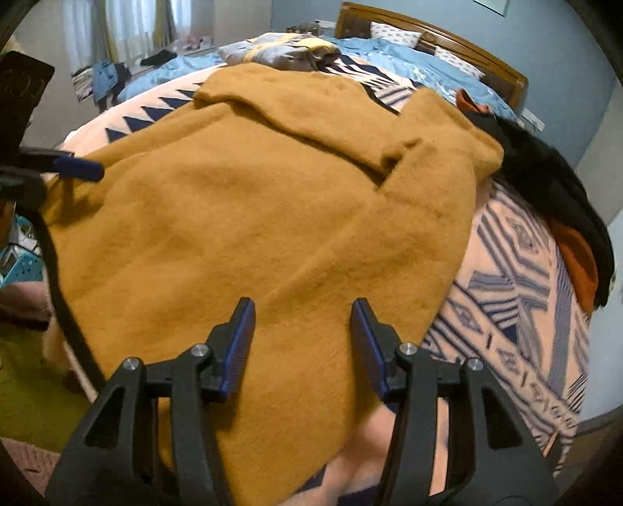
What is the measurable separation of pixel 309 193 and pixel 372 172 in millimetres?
64

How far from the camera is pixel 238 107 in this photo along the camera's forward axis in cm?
23.1

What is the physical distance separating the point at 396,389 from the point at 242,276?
0.335 feet

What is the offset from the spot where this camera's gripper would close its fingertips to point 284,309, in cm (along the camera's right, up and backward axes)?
(-1.0, 0.3, 0.9)

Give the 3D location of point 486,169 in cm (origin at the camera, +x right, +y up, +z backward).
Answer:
(22.1, 9.1, -21.3)

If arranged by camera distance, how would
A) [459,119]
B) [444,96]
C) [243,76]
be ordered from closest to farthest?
[459,119]
[243,76]
[444,96]

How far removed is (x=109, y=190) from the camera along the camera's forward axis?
0.157 m

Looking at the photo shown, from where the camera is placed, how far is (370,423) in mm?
111

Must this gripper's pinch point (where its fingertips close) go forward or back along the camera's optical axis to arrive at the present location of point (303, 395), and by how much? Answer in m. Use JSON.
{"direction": "back", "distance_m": 0.033}

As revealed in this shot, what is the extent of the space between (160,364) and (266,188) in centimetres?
13.6

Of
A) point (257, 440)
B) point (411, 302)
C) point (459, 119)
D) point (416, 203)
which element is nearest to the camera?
point (257, 440)

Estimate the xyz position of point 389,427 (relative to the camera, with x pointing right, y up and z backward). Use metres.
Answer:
(0.054, -0.112, -0.108)

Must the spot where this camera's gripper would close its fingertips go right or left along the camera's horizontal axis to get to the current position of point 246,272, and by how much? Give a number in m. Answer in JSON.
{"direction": "left", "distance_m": 0.033}

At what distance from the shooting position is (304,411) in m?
0.092

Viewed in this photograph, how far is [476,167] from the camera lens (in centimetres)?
19.2

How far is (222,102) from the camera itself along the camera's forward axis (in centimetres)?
23.2

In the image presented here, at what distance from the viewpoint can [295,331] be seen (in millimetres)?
115

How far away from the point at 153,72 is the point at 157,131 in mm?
1043

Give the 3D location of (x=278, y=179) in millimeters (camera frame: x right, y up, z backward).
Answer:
(-17, 50, -178)

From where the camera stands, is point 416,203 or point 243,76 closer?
point 416,203

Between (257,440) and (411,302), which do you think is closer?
(257,440)

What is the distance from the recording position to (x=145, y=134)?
0.628 feet

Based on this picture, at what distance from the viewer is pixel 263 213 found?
16.1 centimetres

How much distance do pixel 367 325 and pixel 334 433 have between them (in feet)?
0.192

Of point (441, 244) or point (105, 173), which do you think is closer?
point (441, 244)

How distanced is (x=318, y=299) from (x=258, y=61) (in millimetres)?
471

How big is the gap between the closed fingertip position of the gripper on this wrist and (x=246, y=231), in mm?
63
